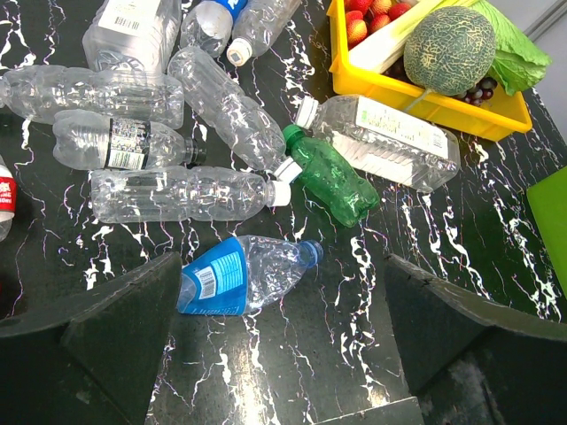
Sliding the blue-labelled bottle at pixel (243, 274) over to the cap at pixel (239, 52) would move it in the image in this vertical direction: up.
The move from the green bottle at pixel (328, 176) to the blue-labelled bottle at pixel (243, 274) in camera left/right, up/down and forward/back is 9.6 cm to the left, 10.8 cm down and 8.8 cm back.
The cap at pixel (239, 52) is out of line with the gripper, and to fix that it must be moved in the image to the right.
